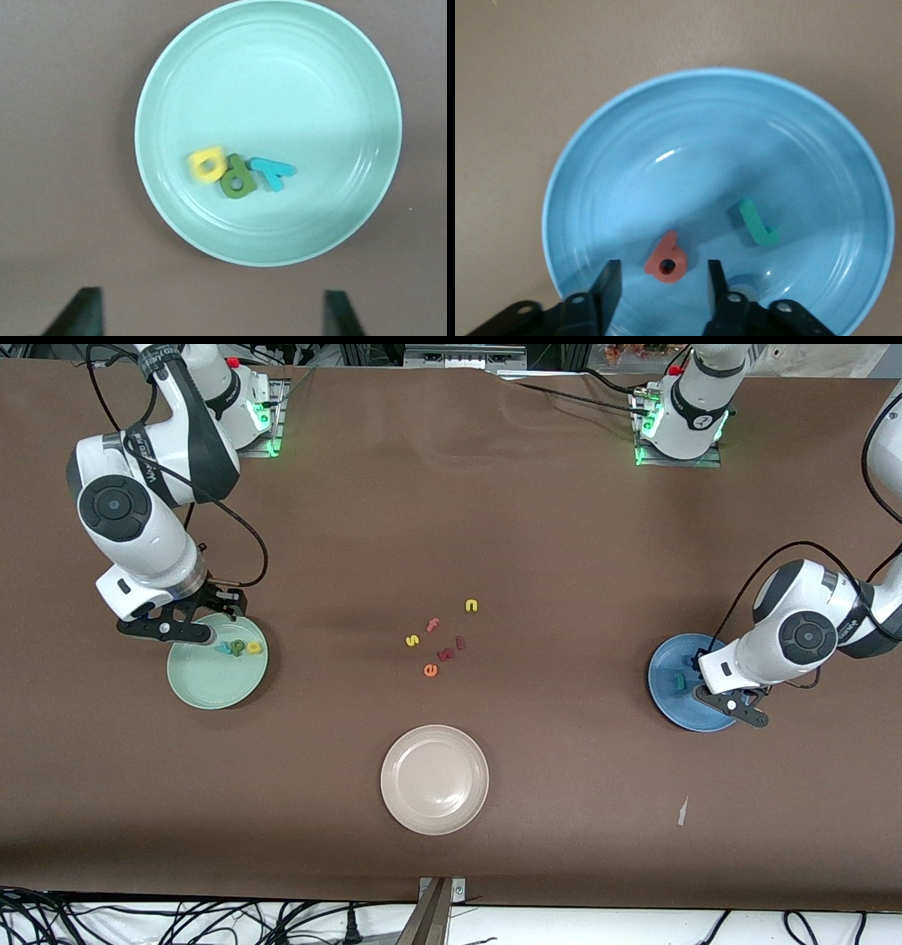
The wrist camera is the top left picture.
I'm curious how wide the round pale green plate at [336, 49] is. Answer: I'd put it at 7.8 in.
